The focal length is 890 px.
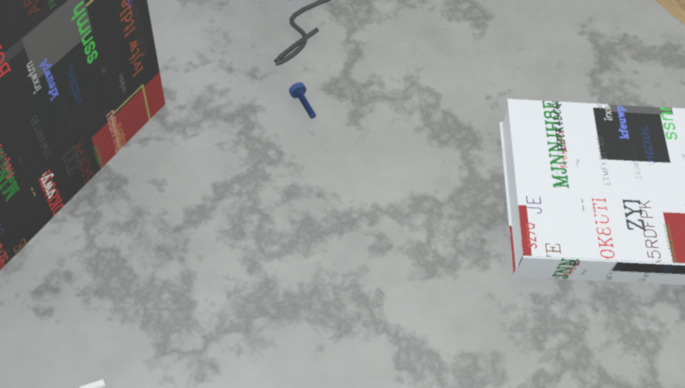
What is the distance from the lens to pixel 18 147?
0.60 metres

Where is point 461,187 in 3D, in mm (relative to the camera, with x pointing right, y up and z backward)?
(96, 6, -717)

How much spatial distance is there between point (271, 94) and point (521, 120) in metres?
0.21

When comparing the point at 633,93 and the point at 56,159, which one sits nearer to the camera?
the point at 56,159

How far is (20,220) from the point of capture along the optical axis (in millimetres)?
643

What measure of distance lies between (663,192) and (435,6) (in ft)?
0.90

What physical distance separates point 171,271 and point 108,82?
146 mm

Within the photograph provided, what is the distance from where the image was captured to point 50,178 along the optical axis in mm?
650

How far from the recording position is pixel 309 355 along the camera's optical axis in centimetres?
63.3

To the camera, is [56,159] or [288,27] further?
[288,27]

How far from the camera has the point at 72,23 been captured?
0.58m

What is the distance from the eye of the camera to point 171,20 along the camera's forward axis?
2.611 ft

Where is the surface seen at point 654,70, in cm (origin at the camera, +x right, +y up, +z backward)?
(28.0, 11.1, -79.7)

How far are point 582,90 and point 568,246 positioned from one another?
18.5 cm

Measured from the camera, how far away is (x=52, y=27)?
56.5cm

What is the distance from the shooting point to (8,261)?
25.86 inches

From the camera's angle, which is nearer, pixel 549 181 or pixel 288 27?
pixel 549 181

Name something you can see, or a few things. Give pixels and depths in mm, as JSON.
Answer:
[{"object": "bolt", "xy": [300, 94], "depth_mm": 747}]
